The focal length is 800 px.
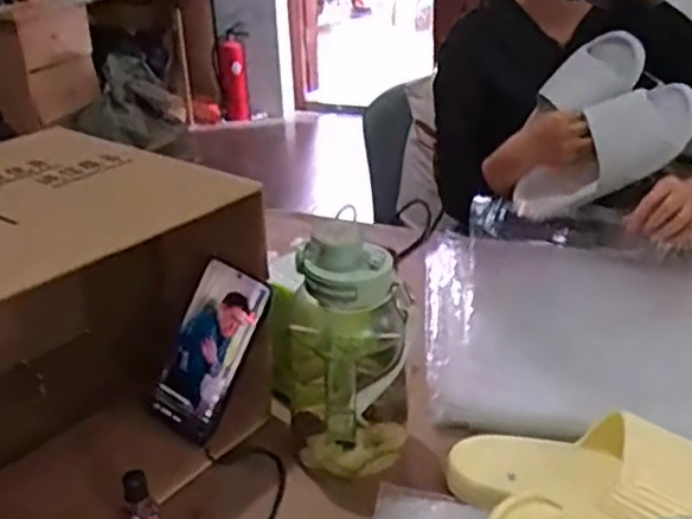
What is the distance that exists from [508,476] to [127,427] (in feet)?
1.10

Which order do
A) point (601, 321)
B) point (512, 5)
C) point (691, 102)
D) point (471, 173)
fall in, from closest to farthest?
point (601, 321), point (691, 102), point (512, 5), point (471, 173)

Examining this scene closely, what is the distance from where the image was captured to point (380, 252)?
65.0 cm

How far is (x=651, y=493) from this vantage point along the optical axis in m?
0.61

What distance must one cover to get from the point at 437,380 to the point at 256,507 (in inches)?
8.40

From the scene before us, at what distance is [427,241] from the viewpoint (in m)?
1.09

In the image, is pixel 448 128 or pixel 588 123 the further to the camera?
pixel 448 128

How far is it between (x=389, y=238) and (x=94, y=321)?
1.357 ft

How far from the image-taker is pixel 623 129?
1.05m

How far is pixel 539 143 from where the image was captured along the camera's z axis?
1.11 meters

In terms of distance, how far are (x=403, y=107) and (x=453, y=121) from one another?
263mm

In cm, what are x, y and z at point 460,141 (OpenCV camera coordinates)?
(19.2, -19.8, 133.3)

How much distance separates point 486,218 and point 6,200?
2.061 ft

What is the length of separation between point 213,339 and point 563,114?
625 mm

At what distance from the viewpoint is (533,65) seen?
124.4cm

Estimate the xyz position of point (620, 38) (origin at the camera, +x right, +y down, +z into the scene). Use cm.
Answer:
(37.6, -30.3, 108.9)

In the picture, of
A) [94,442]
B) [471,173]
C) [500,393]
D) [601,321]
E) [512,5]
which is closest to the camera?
[94,442]

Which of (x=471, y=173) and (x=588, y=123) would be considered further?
(x=471, y=173)

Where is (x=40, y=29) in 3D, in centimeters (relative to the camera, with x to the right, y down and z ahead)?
(-99.9, -75.5, 261.0)

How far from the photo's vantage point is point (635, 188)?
1.06m

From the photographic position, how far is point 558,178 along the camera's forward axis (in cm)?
109.3

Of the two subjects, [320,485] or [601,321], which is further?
[601,321]

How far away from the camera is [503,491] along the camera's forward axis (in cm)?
65.0
